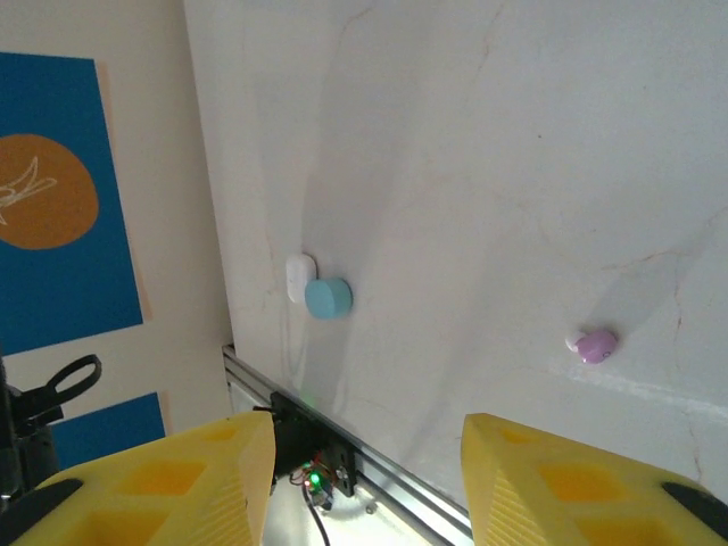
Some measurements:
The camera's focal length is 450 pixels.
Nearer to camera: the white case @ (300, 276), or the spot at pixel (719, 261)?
The spot at pixel (719, 261)
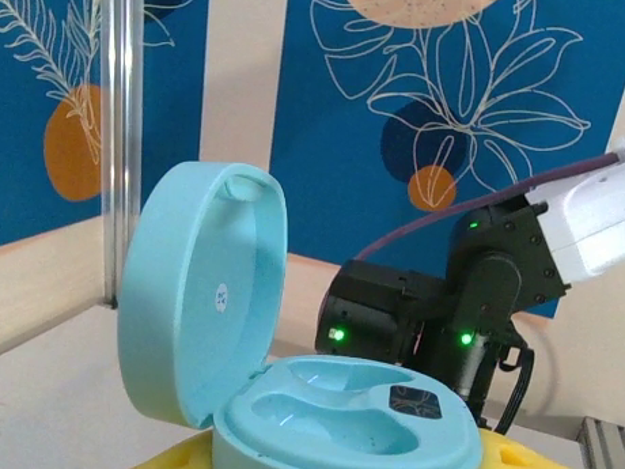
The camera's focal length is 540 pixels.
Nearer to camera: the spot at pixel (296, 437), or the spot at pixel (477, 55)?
The spot at pixel (296, 437)
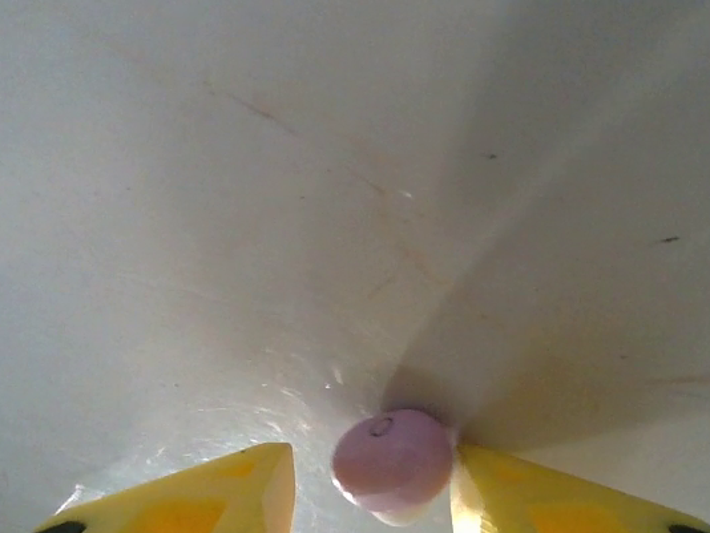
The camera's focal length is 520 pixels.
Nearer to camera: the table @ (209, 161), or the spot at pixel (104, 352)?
The table @ (209, 161)
